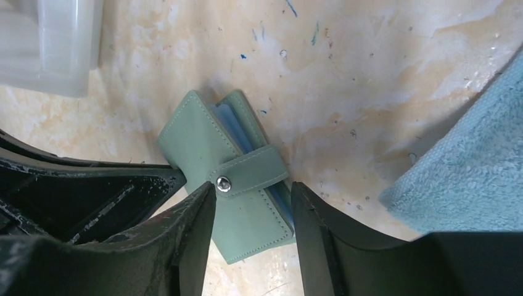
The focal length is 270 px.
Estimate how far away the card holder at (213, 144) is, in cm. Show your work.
Actual span ≈ 10.6 cm
Opposite edges: (186, 95), (275, 246)
Span in the image = sqrt((275 - 186)^2 + (246 - 95)^2) = 175 px
Distance = focal length * actual span / span in the image = 270 * 10.6 / 175 = 16.4 cm
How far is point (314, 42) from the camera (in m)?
0.135
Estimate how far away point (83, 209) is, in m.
0.159
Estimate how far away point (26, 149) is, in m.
0.161
